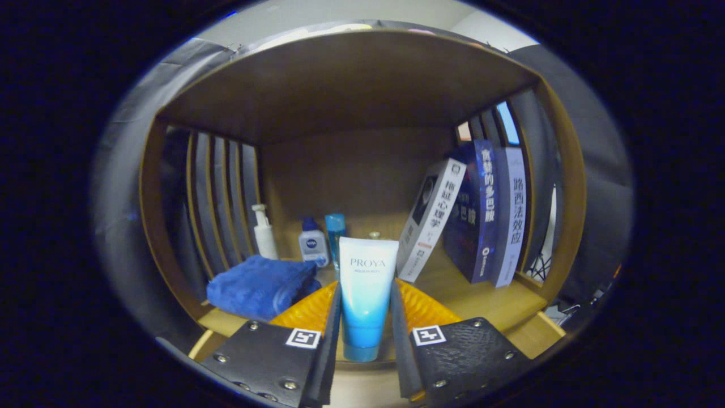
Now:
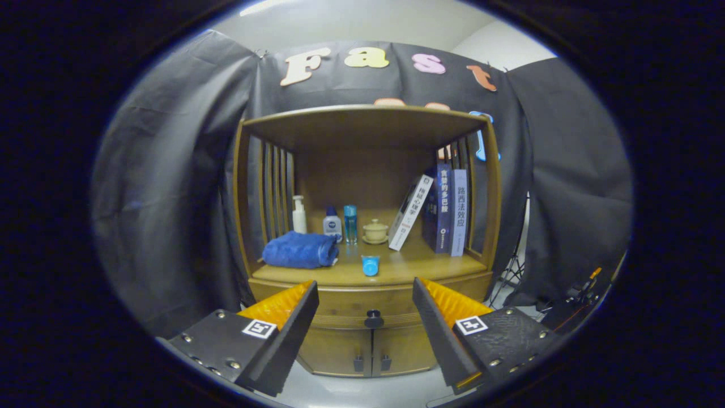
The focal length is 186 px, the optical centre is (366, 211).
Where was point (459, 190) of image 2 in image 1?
[514, 183]
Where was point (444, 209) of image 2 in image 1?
[489, 217]
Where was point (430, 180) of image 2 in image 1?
[462, 168]
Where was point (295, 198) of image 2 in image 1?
[255, 209]
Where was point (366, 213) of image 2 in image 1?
[360, 224]
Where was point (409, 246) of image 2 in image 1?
[430, 275]
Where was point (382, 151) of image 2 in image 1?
[379, 132]
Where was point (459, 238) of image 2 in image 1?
[510, 261]
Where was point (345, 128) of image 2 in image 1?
[308, 86]
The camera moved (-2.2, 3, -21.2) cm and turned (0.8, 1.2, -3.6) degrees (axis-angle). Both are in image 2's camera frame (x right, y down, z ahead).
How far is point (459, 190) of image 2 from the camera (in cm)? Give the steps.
Match in image 1: (514, 183)
Lens distortion: too large to triangulate
Depth ≈ 41.3 cm
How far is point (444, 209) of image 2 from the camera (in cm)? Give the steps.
Match in image 1: (489, 217)
Lens distortion: too large to triangulate
Depth ≈ 45.2 cm
